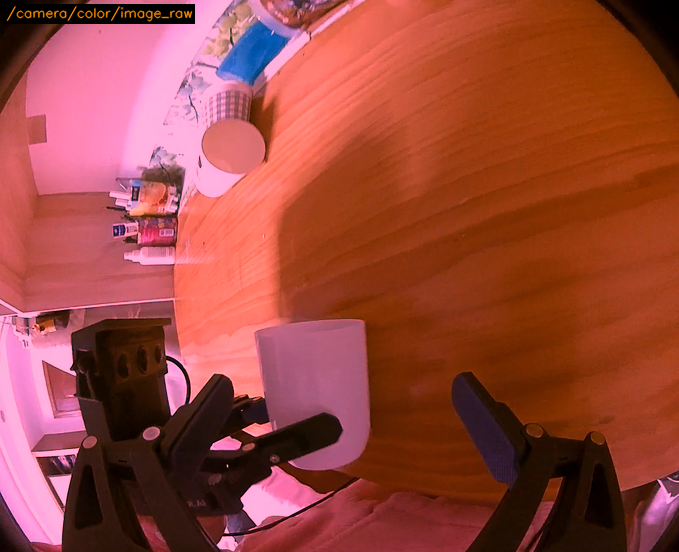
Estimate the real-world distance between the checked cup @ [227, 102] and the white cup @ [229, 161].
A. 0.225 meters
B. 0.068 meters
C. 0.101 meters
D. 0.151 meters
C. 0.101 meters
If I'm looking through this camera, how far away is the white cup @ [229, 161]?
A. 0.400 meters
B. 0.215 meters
B. 0.215 meters
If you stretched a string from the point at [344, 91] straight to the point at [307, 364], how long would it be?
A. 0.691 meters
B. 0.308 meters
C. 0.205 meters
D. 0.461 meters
C. 0.205 meters
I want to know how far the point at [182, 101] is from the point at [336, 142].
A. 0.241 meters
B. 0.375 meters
B. 0.375 meters
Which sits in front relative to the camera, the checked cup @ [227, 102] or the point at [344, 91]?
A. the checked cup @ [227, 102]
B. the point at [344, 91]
B. the point at [344, 91]
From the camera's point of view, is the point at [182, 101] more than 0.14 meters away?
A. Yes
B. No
A. Yes
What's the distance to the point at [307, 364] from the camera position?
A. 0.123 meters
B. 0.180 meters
A. 0.123 meters
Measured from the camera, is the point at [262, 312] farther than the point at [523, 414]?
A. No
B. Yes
B. Yes
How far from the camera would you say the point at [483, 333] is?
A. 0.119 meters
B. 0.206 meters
A. 0.119 meters
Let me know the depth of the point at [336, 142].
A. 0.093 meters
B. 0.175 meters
B. 0.175 meters
